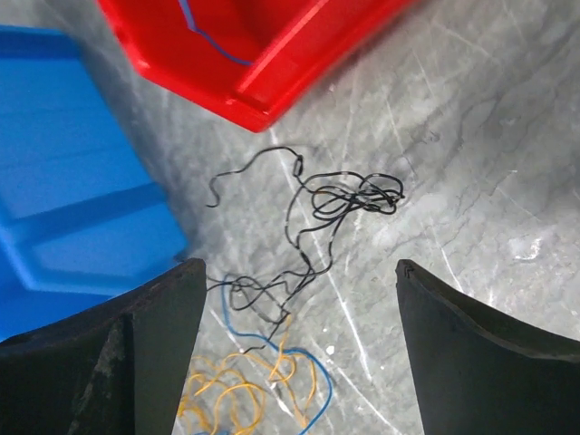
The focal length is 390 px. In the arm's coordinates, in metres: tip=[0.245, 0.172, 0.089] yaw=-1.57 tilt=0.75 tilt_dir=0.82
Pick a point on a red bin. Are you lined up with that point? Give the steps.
Red bin: at (294, 35)
Spot straight below the gripper: (389, 203)
Error right in the image ≈ -0.027 m
Error up in the image ≈ 0.081 m
Image right, in the arm's axes = (cos(yaw), sin(yaw)) = (cos(-1.57), sin(-1.57)) = (0.001, -1.000)
Image up, in the arm's axes = (-sin(yaw), cos(yaw)) = (1.000, 0.001)
Move = error right × image right + error up × image up = -0.027 × (0.001, -1.000) + 0.081 × (1.000, 0.001) = (0.081, 0.027) m
Target = tip + move = (0.245, 0.172) + (0.081, 0.027) = (0.326, 0.199) m
Distance to move = √(0.081² + 0.027²) = 0.085 m
Lined up (within 0.02 m)? 0.085 ≥ 0.02, so no
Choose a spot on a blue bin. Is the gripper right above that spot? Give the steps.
Blue bin: at (52, 233)
Spot straight below the gripper: (389, 203)
Error right in the image ≈ -0.178 m
Error up in the image ≈ -0.026 m
Image right, in the arm's axes = (cos(yaw), sin(yaw)) = (cos(-1.57), sin(-1.57)) = (0.001, -1.000)
Image up, in the arm's axes = (-sin(yaw), cos(yaw)) = (1.000, 0.001)
Move = error right × image right + error up × image up = -0.178 × (0.001, -1.000) + (-0.026) × (1.000, 0.001) = (-0.026, 0.178) m
Target = tip + move = (0.245, 0.172) + (-0.026, 0.178) = (0.219, 0.350) m
Distance to move = √((-0.026)² + 0.178²) = 0.180 m
Lined up (within 0.02 m)? 0.180 ≥ 0.02, so no
